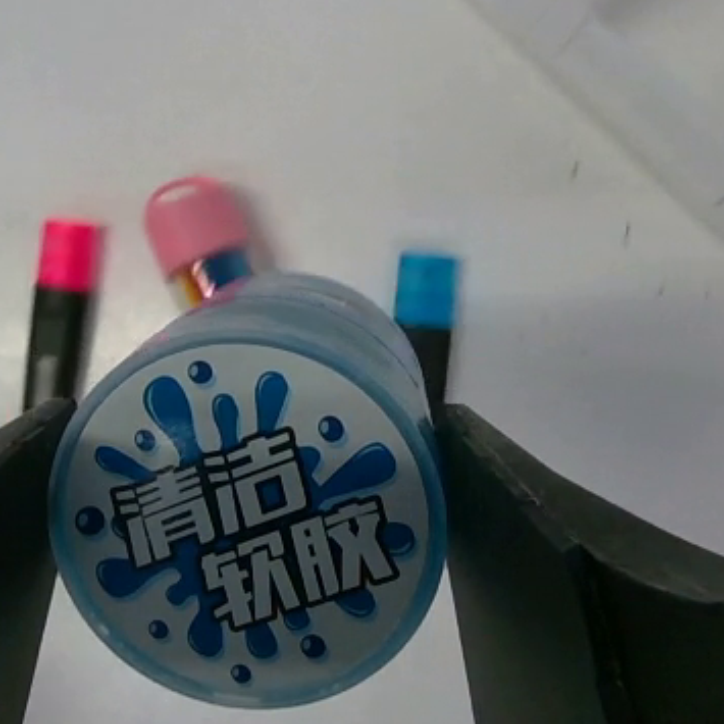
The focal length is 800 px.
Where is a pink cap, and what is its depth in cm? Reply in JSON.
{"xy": [192, 213], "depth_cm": 34.9}
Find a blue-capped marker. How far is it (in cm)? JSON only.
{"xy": [427, 274], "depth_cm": 35.6}
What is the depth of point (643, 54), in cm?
35.7
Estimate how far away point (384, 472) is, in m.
0.12
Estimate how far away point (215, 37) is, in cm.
38.8
